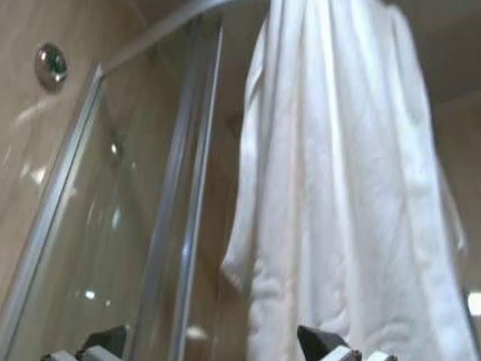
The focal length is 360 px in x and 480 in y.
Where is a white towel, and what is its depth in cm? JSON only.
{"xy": [337, 249], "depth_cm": 45.8}
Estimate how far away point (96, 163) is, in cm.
104.5
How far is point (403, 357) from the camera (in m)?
0.424
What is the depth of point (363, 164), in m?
0.563
